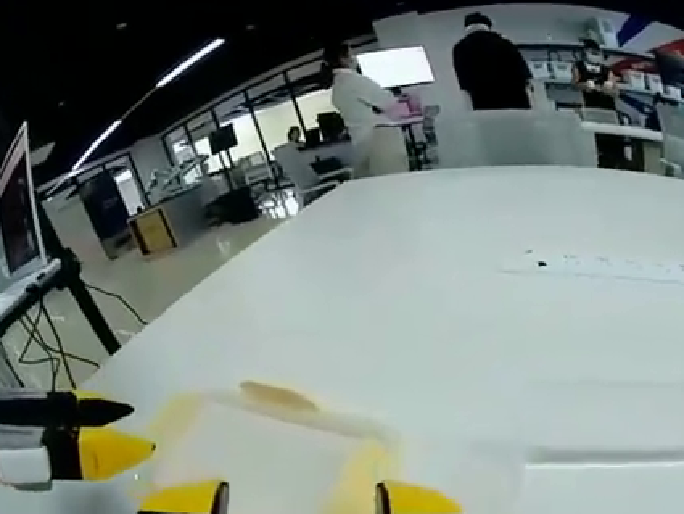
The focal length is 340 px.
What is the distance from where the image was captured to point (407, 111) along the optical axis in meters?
2.404

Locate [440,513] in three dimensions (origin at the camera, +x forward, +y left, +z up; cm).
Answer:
(6.8, -2.9, -6.5)

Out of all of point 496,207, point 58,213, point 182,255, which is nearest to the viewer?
point 496,207

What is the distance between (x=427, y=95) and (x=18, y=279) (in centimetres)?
412.8

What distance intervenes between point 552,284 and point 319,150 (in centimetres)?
370.7

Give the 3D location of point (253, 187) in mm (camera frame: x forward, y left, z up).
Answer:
(4386, 1157, 959)

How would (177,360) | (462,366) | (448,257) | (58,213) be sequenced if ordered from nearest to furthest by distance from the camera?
(462,366) < (177,360) < (448,257) < (58,213)

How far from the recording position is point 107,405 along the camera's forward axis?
15.4 centimetres

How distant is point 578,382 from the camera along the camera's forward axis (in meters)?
0.176

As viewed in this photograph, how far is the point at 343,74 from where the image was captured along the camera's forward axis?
68.18 inches

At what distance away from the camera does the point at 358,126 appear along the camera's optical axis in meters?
1.813

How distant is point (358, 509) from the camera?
0.139m

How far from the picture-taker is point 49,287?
0.376 metres

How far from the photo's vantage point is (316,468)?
17.0 centimetres

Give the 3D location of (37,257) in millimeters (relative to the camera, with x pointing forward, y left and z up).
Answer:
(355, 447, 26)

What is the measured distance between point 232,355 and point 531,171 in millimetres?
803

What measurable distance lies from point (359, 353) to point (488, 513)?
0.541 feet

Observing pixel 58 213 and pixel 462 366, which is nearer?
pixel 462 366

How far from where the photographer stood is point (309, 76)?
4.263 m

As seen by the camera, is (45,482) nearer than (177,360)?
Yes

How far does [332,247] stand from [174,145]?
5.472 m

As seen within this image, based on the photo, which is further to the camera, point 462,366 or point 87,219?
point 87,219

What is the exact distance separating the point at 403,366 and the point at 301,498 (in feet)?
0.401
